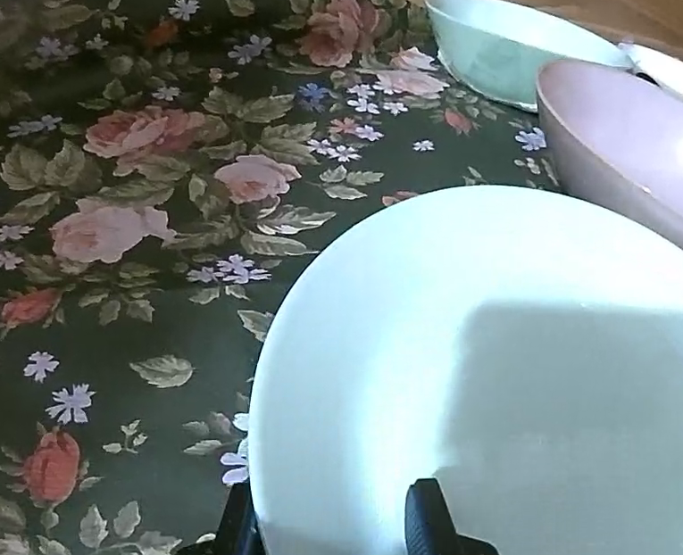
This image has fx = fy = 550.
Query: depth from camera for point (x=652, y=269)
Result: Close to 17.6 centimetres.
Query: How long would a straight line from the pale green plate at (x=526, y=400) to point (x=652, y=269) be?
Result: The distance is about 7.6 centimetres.
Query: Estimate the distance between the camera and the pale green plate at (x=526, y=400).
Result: 14.9 centimetres from the camera.
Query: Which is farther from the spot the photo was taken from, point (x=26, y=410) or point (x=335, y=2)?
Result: Point (x=335, y=2) is farther.
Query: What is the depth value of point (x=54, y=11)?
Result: About 22.1 centimetres from the camera.
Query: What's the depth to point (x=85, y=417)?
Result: About 14.7 centimetres from the camera.
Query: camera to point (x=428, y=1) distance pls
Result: Maybe 33.2 centimetres.
